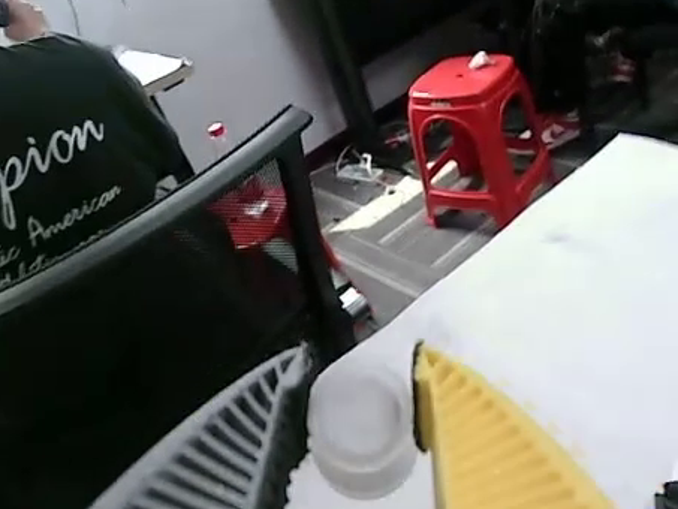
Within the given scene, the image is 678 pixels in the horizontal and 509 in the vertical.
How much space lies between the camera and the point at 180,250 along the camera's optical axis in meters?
0.605

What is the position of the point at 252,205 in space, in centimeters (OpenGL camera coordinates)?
(-8.1, 4.6, -63.4)

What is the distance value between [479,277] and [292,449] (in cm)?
57.0

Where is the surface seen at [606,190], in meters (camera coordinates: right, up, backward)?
(0.289, 0.068, -0.710)

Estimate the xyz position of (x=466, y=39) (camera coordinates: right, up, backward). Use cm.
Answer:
(53.4, 90.3, -277.4)

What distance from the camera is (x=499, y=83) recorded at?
1816 mm

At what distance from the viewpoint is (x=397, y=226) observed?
7.227 feet

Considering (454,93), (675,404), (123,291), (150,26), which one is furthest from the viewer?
(150,26)

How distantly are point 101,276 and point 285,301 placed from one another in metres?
0.227

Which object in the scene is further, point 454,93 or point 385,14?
point 385,14

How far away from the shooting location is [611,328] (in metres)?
0.554

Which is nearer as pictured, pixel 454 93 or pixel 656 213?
pixel 656 213

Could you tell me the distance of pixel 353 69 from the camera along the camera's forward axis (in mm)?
2500

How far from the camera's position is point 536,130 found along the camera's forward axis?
203.2cm

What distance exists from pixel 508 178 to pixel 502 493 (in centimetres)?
191.1

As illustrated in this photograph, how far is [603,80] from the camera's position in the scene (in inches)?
88.32

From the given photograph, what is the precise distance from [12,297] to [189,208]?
143 mm

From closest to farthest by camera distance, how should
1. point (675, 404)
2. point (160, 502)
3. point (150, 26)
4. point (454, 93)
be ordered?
point (160, 502) < point (675, 404) < point (454, 93) < point (150, 26)

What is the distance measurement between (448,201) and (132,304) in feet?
5.173

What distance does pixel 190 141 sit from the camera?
2.447 meters

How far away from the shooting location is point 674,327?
1.753 ft

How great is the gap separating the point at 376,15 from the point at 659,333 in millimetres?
2165
